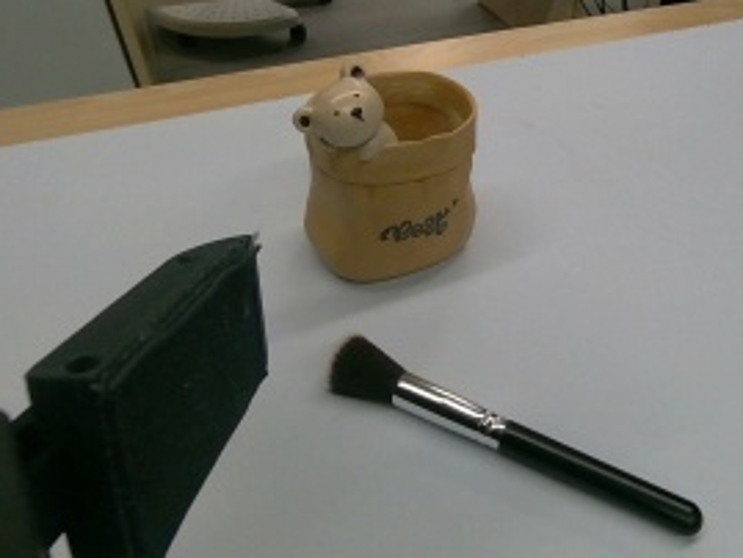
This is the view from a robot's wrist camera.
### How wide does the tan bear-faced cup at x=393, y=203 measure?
About 6.9cm.

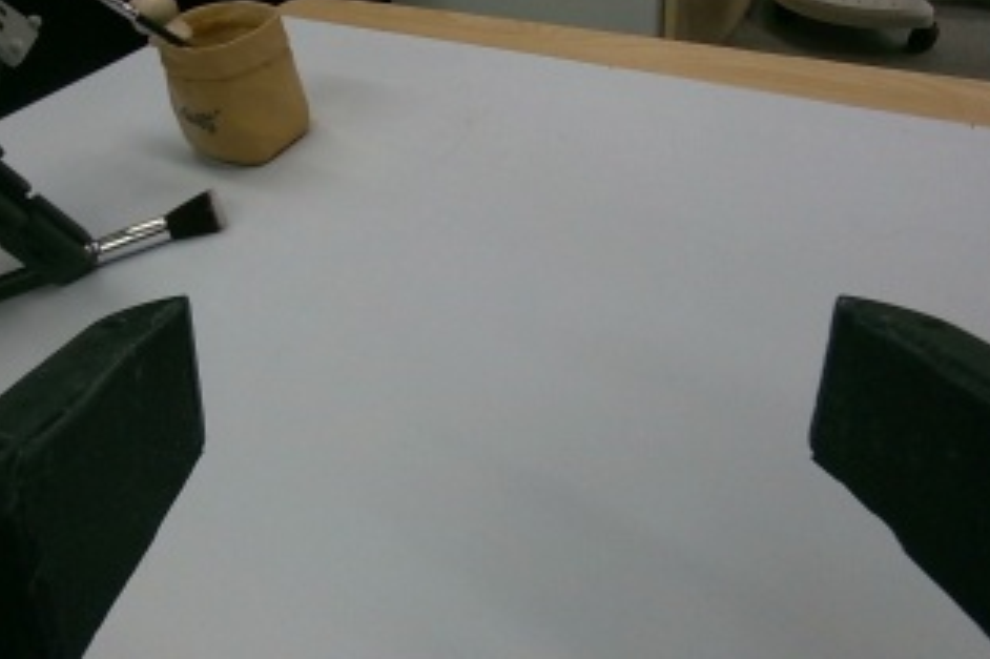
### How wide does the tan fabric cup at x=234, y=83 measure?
About 7.7cm.

